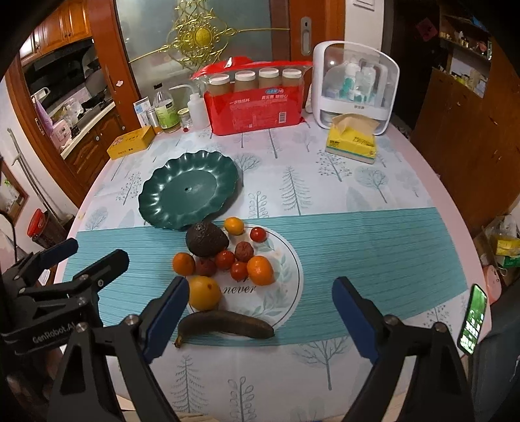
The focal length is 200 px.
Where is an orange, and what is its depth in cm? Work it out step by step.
Location: (260, 271)
Endpoints: (257, 256), (262, 285)
Apparent span = √((262 − 257)² + (285 − 256)²) = 29 px
Actual span ≈ 4.4 cm
Distance = focal length × actual span ÷ apparent span = 200 × 4.4 ÷ 29 = 30.3 cm
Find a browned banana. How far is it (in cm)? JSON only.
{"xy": [223, 321], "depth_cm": 24.4}
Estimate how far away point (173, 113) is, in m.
0.567
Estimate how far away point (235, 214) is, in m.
0.386
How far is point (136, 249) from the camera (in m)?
0.352
